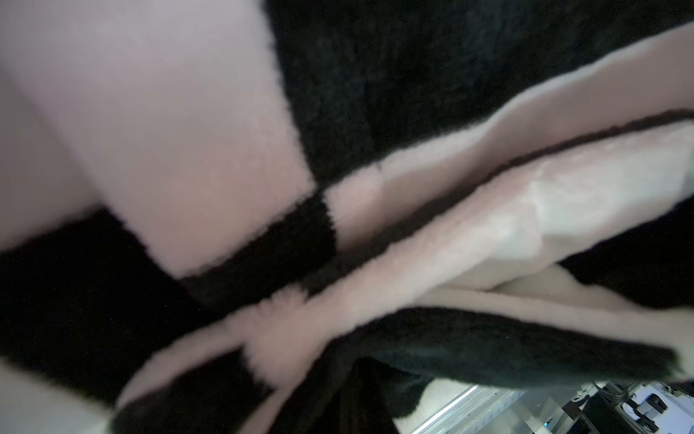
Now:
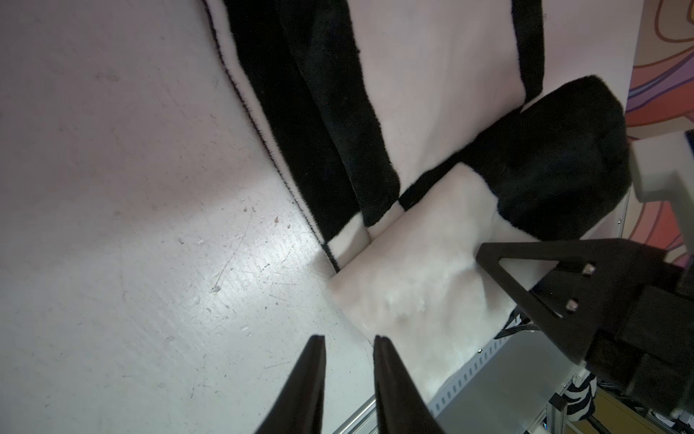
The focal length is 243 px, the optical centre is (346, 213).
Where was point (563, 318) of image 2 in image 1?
moved
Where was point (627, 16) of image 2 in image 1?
out of view
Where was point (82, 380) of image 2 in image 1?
out of view
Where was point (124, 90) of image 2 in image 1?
out of view
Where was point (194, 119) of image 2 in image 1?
out of view
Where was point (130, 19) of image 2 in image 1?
out of view
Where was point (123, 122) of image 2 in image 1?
out of view
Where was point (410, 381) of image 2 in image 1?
on the gripper
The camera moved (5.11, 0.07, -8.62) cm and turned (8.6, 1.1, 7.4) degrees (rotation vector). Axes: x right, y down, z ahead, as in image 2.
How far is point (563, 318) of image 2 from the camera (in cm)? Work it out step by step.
Match in image 1: it moved, so can't triangulate
Depth by eye ≈ 14.7 cm
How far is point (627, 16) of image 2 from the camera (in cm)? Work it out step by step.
Match in image 1: out of view, so can't triangulate
Depth by eye ≈ 29.6 cm
